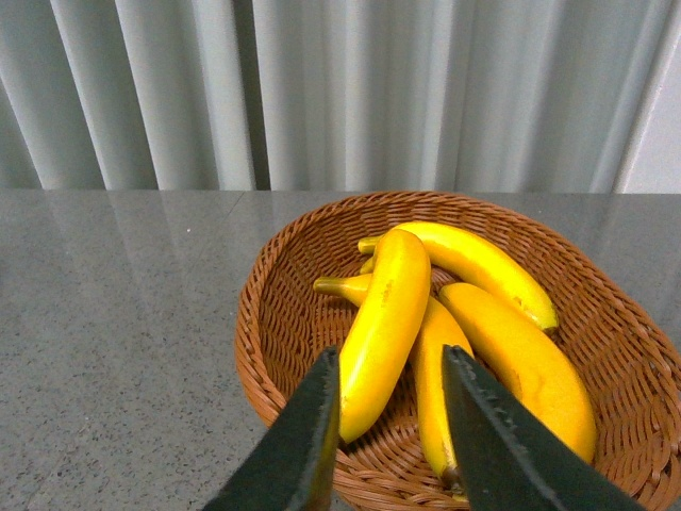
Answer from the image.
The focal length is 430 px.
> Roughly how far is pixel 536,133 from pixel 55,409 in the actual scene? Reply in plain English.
A string stretched from pixel 536,133 to pixel 55,409 would measure 640 millimeters.
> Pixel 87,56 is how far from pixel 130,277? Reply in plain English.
distance from pixel 130,277 to pixel 87,56 is roughly 352 millimeters
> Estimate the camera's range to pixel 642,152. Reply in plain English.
Pixel 642,152 is at a depth of 594 millimeters.
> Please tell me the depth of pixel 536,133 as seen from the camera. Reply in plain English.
From the viewpoint of this photo, pixel 536,133 is 606 millimeters away.
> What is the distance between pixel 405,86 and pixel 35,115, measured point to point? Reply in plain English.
Pixel 405,86 and pixel 35,115 are 536 millimeters apart.
